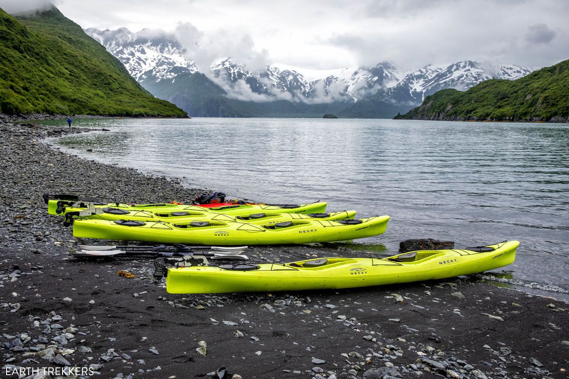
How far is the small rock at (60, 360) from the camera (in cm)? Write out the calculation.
Edges: (52, 358), (70, 364)
Actual size: about 25.0 cm
Size in the image = sqrt((70 - 52)^2 + (364 - 358)^2) = 19 px
Focal length: about 380 px
Depth = focal length * actual size / size in the image = 380 * 25.0 / 19 = 500.0 cm
